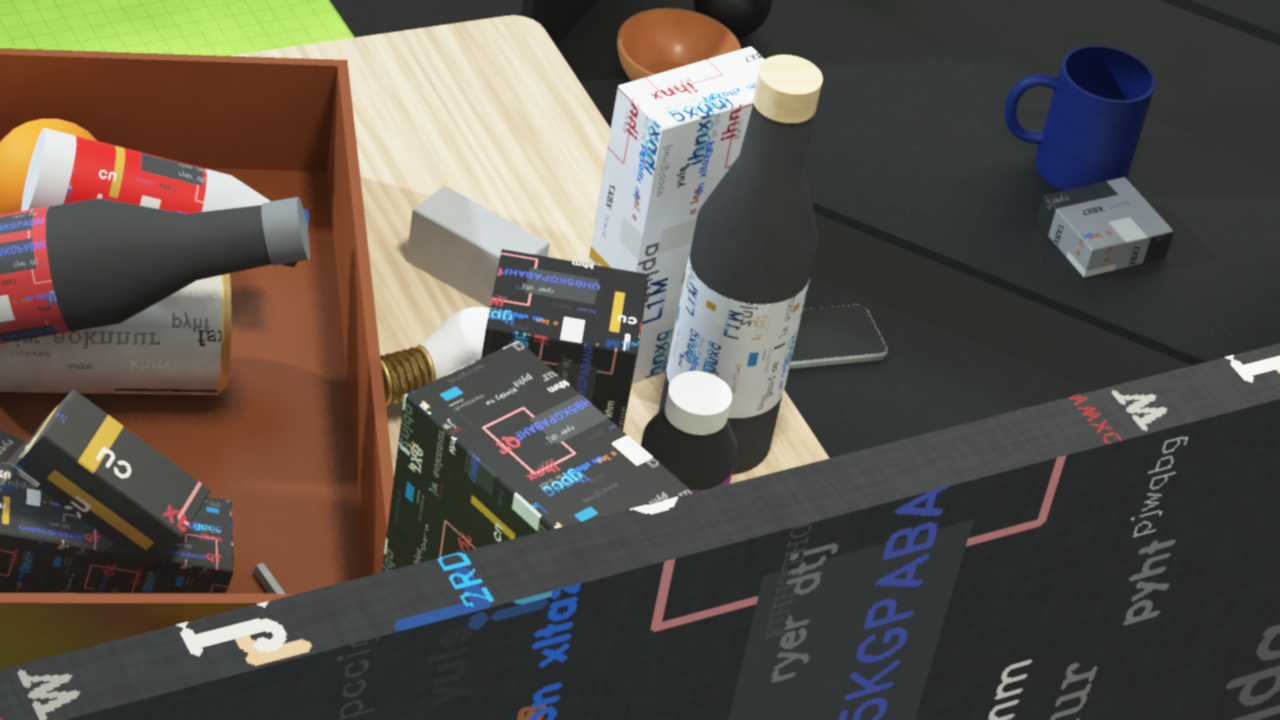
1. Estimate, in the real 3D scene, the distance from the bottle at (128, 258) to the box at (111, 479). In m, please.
Roughly 0.12 m
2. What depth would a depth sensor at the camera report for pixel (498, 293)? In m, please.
Roughly 1.53 m
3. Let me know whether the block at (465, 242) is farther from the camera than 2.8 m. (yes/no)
No
